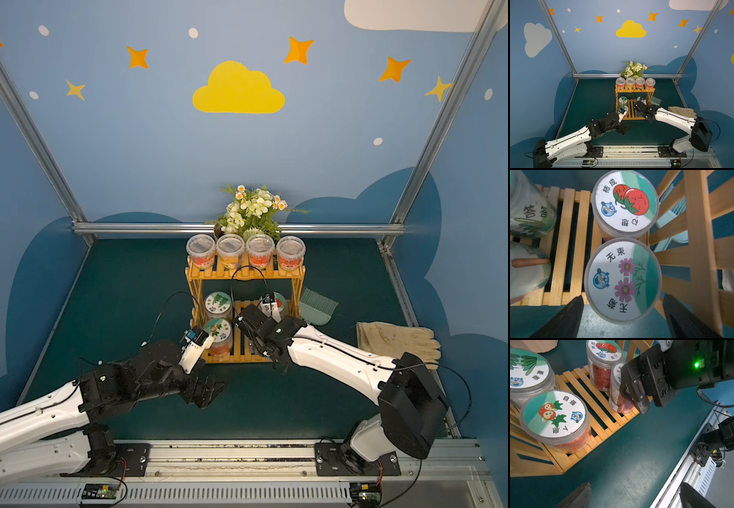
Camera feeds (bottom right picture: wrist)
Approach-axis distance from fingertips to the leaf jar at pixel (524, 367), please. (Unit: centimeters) Roughly 10.8 cm
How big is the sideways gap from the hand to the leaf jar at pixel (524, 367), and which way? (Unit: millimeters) 169 mm left
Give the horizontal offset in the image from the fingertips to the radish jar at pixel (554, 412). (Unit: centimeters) 11.6 cm left
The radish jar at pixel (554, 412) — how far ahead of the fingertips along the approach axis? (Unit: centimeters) Roughly 7.1 cm
